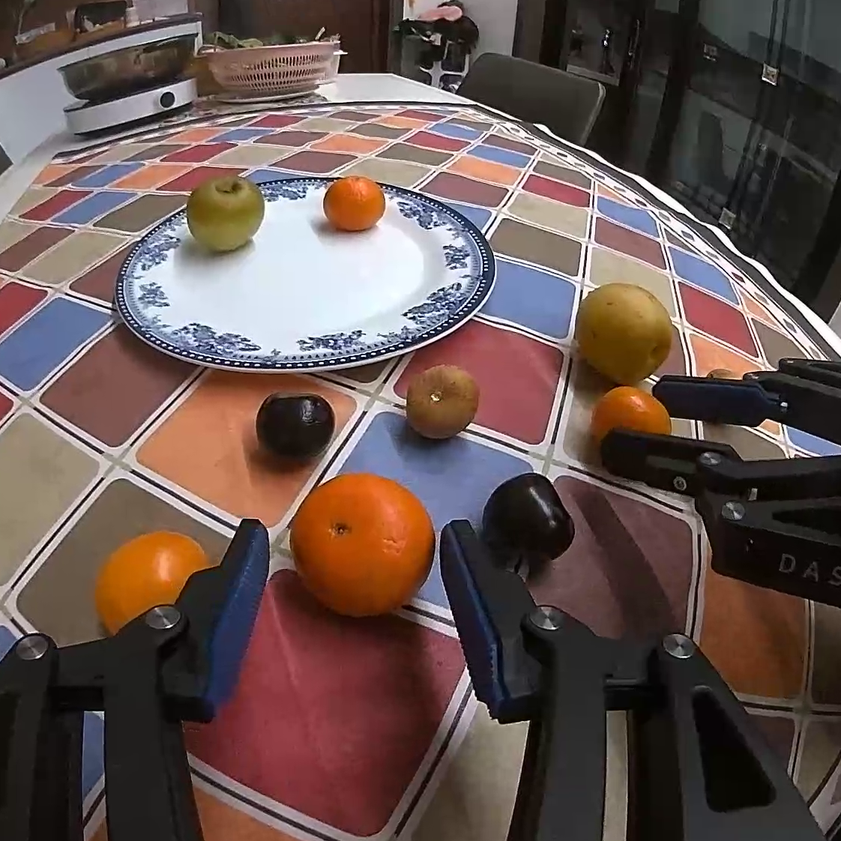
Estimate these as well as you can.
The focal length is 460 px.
<question>If something is placed just left of the small orange seen at (360, 539) in the picture, is it on the side of the small orange seen at (360, 539) that faces the green apple seen at (223, 207)?
(A) no
(B) yes</question>
<answer>B</answer>
<question>If the small orange seen at (360, 539) and the green apple seen at (223, 207) were packed in a box in reverse order from how the photo shows them, which side would the green apple seen at (223, 207) be on, left or right?
(A) left
(B) right</question>
<answer>B</answer>
<question>Would `dist(the small orange seen at (360, 539)) < dist(the green apple seen at (223, 207))` evaluate to true, with dist measured from the camera?
(A) yes
(B) no</question>
<answer>A</answer>
